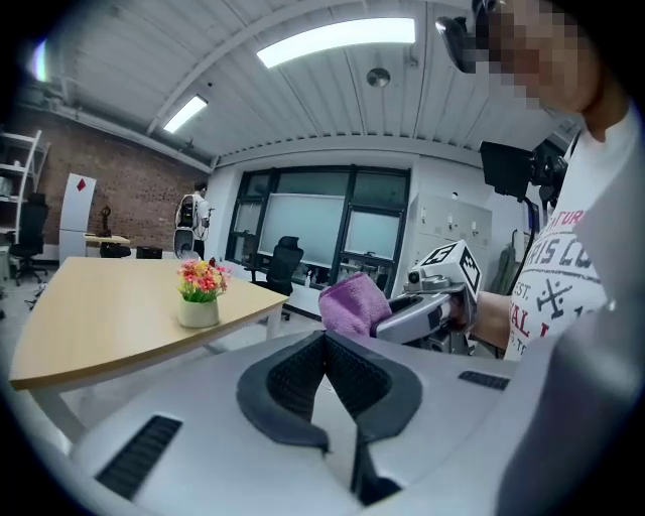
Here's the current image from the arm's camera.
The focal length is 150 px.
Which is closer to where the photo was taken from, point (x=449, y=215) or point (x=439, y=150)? Pretty sure it's point (x=449, y=215).
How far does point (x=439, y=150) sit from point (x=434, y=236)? It comes to 5.0 feet.
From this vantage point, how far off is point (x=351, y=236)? Maybe 8.6 feet.
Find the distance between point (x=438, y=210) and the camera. Maybe 4.6 feet.
